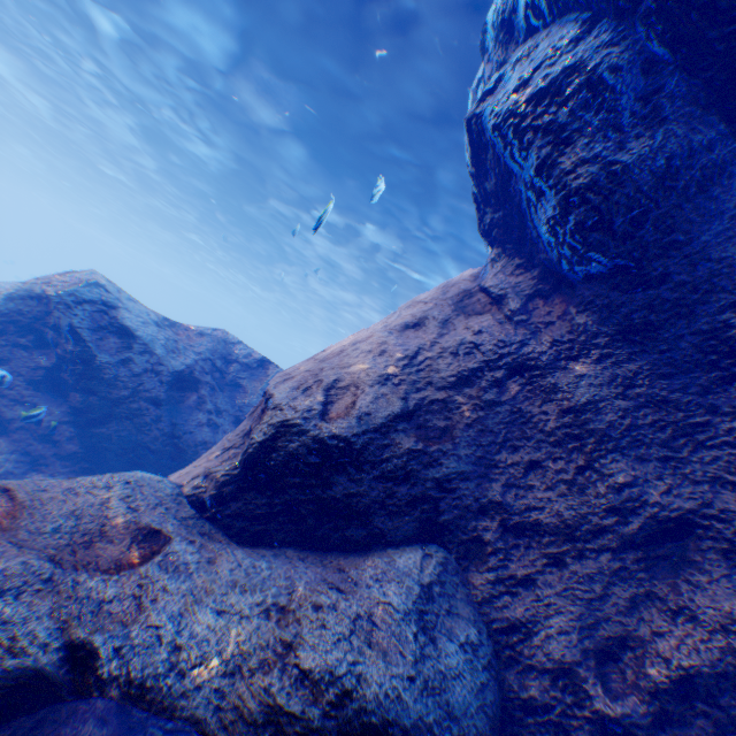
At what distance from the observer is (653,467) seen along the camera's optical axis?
354 centimetres

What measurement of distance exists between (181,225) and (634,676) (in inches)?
1387

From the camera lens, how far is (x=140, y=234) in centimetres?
4156

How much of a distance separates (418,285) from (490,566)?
53.5ft

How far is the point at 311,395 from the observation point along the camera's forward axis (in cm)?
404

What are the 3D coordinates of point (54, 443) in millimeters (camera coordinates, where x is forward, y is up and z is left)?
(6688, -1369, 5695)

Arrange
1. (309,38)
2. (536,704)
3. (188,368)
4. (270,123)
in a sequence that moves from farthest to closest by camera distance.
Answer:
(270,123)
(309,38)
(188,368)
(536,704)

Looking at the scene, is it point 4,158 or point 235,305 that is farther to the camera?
point 235,305

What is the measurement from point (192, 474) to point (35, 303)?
4912mm

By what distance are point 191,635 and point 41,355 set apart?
6.26 m

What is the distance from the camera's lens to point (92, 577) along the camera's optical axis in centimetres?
298

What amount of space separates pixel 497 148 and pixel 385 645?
15.9ft

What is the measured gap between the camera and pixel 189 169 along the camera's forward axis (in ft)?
62.9

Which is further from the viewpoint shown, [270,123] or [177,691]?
[270,123]

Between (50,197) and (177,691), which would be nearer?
(177,691)

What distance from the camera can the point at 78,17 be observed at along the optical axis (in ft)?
40.3

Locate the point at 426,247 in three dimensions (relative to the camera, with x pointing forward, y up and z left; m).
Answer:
(15.02, 4.90, -2.37)

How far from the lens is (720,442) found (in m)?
3.34

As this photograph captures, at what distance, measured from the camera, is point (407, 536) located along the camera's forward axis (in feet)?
12.5

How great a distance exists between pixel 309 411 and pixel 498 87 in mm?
4025

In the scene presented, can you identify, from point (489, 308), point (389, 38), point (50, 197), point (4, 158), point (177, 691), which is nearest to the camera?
point (177, 691)

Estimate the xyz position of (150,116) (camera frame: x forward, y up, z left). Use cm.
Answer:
(1606, 1097, 951)

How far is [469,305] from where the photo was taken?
479cm
